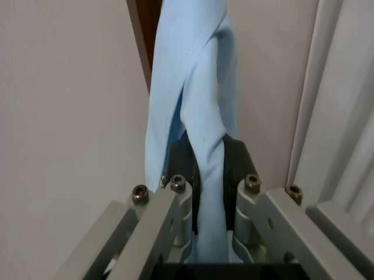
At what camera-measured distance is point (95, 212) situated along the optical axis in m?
0.420

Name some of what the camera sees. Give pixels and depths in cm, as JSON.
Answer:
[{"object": "shirt fabric", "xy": [199, 105], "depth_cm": 11.1}]

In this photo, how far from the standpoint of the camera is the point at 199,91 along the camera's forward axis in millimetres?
112
